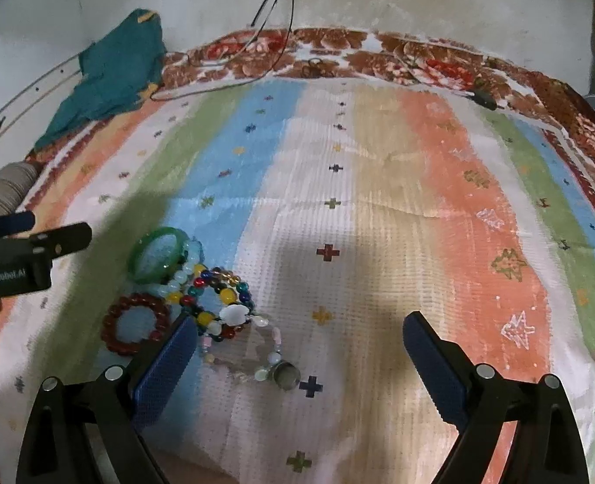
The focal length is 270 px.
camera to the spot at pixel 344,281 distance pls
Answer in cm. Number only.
21.9
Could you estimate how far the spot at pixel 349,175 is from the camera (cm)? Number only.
30.1
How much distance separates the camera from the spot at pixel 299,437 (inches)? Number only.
5.7
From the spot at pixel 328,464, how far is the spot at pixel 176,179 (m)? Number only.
0.359
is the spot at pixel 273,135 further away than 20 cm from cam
yes
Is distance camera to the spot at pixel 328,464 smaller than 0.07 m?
no
